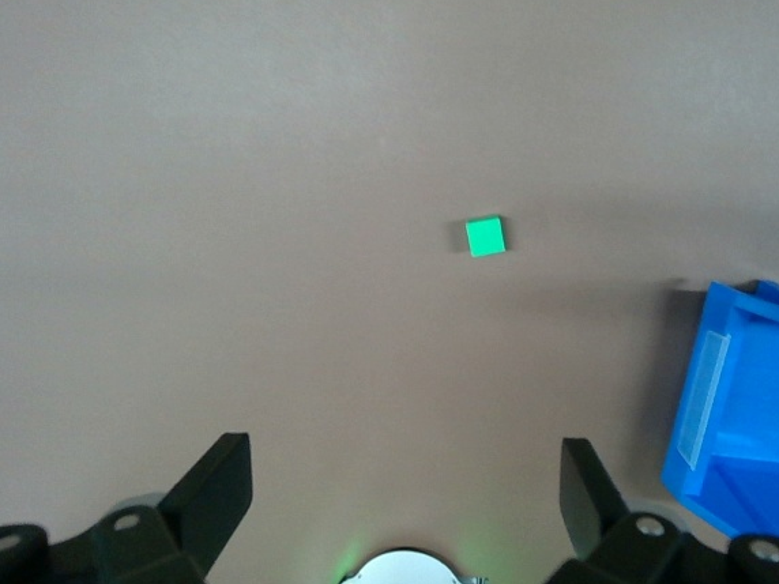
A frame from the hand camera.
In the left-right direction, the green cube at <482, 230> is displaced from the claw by 55 millimeters right.
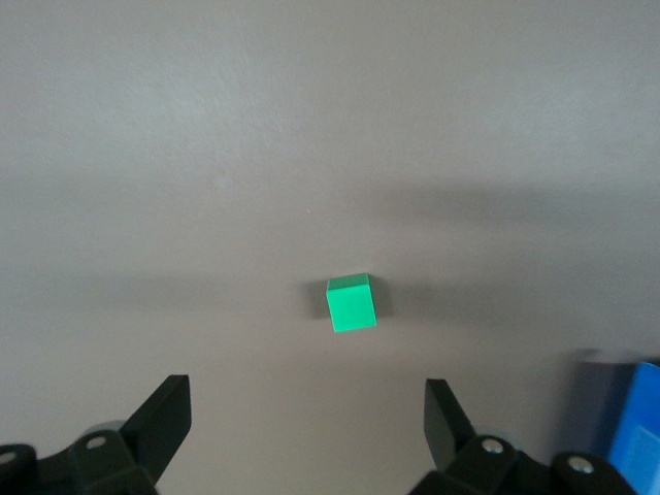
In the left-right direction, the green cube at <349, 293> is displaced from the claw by 22 millimeters right.
